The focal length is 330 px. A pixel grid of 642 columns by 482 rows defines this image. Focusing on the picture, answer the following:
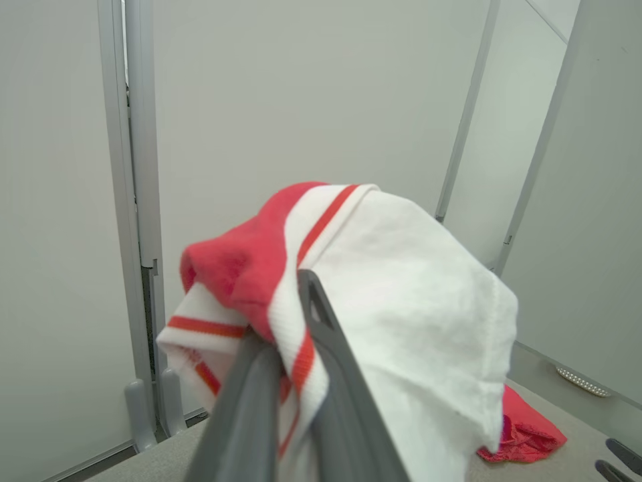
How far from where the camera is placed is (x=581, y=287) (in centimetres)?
78.0

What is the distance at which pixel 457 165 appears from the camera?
112.3cm

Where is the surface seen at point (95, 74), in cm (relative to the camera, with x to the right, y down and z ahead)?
(-31.7, -23.5, 44.4)

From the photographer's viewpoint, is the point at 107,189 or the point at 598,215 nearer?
the point at 107,189

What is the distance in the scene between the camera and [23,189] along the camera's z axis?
41.9 cm

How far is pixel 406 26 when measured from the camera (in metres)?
0.791

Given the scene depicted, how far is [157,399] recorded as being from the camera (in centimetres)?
67.1

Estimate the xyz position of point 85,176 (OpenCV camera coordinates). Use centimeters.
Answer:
(-35.3, -9.8, 47.1)

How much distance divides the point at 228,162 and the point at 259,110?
11.8 cm

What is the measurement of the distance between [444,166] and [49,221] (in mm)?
1056

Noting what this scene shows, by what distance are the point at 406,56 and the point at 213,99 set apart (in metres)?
0.506

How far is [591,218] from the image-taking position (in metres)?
0.758

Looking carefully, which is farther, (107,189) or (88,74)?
(107,189)

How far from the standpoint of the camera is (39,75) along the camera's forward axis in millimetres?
398

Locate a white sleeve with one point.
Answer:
(420, 302)

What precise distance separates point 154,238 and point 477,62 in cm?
101.1

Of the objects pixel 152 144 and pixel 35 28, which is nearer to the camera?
pixel 35 28

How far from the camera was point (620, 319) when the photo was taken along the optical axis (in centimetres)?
73.1
